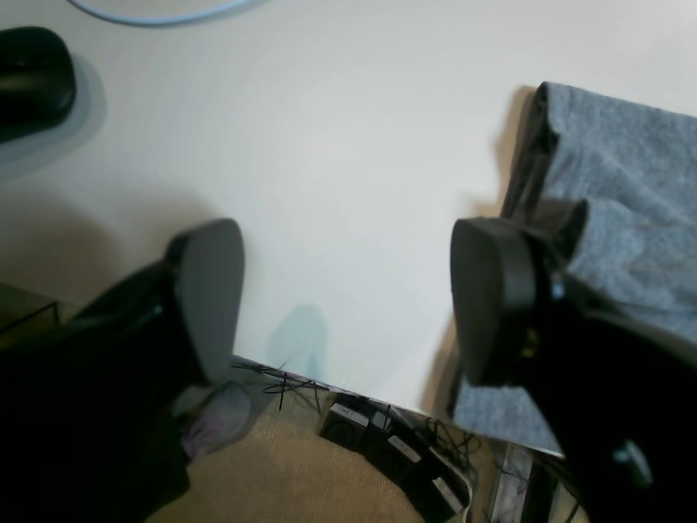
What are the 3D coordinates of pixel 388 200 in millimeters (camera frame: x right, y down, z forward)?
(23, -35, 229)

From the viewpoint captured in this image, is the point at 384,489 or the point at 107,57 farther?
the point at 384,489

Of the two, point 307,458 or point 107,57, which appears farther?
point 307,458

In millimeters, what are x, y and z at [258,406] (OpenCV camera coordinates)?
(-226, 367, 998)

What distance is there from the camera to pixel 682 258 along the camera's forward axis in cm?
19.7

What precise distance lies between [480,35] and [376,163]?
0.101m

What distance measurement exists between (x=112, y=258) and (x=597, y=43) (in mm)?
317

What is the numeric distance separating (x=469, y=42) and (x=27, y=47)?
257 mm

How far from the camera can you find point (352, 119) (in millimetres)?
238

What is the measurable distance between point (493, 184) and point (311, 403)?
34.68 inches

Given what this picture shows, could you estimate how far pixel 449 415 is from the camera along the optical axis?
0.210 meters

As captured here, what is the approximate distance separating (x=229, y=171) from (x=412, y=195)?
0.363 ft

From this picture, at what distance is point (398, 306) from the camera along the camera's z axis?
0.220 meters

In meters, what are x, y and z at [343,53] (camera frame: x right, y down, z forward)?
(-0.003, -0.128, 0.244)

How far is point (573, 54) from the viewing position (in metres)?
0.231

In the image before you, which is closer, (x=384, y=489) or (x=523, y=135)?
(x=523, y=135)

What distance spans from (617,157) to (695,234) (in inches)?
2.20

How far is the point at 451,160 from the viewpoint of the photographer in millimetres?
229

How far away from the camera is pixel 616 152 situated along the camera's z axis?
8.42 inches

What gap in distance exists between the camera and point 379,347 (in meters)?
0.218

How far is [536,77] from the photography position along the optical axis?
0.231 metres
